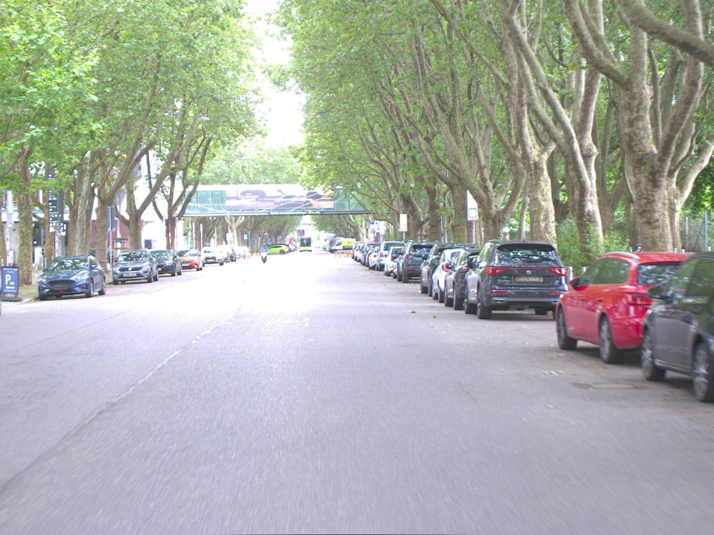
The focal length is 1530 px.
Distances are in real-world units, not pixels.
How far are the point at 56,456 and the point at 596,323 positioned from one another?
10909mm

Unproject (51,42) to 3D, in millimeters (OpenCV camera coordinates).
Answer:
(-10307, -7542, 51331)

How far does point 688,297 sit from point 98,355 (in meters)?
9.05

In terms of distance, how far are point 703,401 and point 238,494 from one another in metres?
7.02

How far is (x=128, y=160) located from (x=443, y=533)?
237 feet

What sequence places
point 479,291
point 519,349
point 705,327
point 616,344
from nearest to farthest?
point 705,327
point 616,344
point 519,349
point 479,291

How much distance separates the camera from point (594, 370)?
61.7 feet

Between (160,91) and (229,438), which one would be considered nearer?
(229,438)

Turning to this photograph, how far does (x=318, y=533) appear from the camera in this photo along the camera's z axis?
808 centimetres

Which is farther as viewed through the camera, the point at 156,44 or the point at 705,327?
the point at 156,44

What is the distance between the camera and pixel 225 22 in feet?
250

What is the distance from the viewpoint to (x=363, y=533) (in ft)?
26.6

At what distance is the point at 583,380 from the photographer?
17353 mm

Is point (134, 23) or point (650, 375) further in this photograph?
point (134, 23)

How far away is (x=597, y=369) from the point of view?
61.6 ft

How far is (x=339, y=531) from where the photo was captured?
8.10 meters

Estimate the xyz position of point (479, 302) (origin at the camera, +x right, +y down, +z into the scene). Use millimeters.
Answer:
(2759, 779, 34616)

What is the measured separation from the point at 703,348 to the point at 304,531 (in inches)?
318

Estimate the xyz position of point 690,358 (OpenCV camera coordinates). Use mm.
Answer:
(3426, 934, 15772)

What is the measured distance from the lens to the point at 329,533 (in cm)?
808

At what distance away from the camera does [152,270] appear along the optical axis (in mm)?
69189

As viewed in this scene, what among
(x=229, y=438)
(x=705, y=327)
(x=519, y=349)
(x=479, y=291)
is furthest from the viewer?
(x=479, y=291)

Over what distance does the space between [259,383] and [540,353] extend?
19.2 ft
